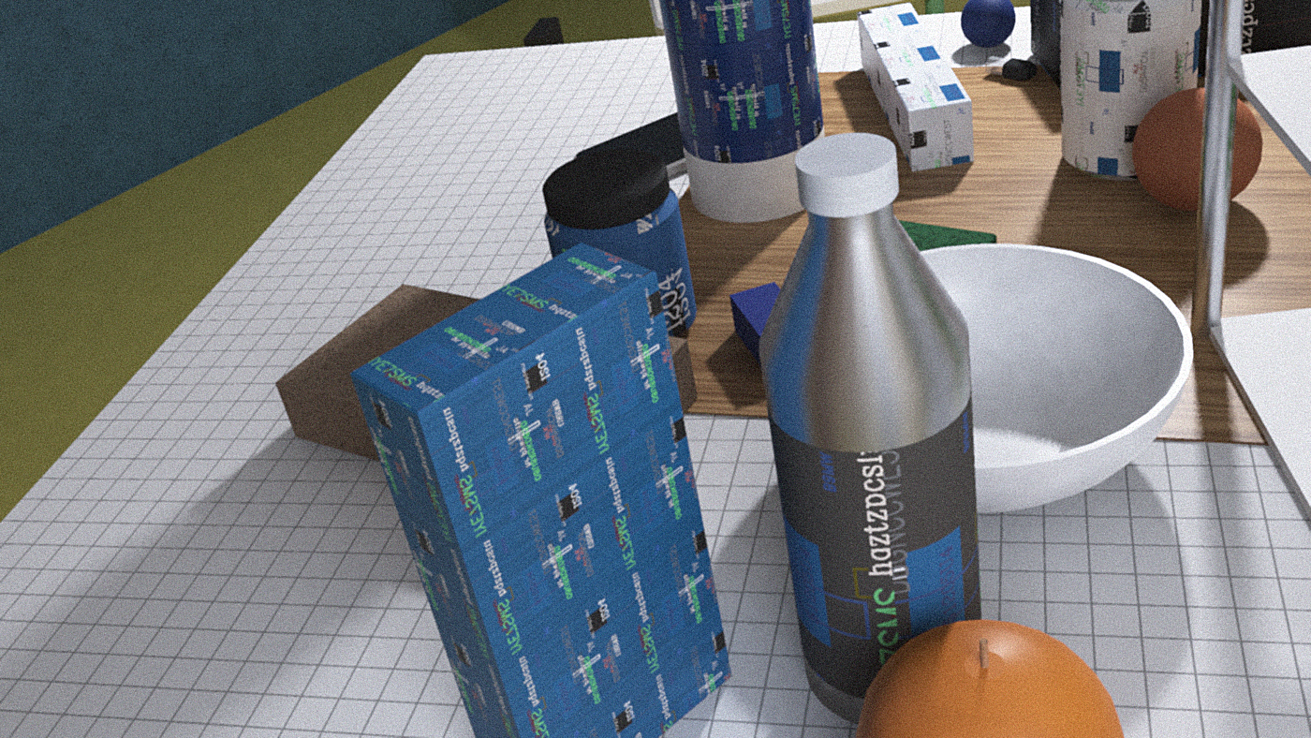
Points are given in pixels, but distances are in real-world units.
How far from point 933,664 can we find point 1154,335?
24.9cm

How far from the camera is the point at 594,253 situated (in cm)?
44.7

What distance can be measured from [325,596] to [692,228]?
1.130 ft

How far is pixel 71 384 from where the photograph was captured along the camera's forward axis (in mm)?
2340

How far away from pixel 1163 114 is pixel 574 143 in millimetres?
416

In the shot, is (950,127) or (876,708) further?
(950,127)

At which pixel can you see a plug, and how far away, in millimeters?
[1011, 68], 941 millimeters

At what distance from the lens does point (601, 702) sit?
0.48 metres

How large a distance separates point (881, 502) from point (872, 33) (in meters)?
0.59

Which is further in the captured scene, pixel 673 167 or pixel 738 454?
pixel 673 167

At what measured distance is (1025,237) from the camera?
2.521 feet

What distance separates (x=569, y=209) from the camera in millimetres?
684

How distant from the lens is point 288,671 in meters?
0.57

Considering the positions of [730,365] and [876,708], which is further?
[730,365]

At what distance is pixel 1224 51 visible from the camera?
583 millimetres

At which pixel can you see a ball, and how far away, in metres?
(1179, 149), 0.724 metres

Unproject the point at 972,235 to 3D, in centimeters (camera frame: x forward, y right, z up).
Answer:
(72.5, 16.8, 7.1)

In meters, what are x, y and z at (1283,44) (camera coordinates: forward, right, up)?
(0.893, 0.410, 0.212)

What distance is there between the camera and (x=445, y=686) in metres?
0.55
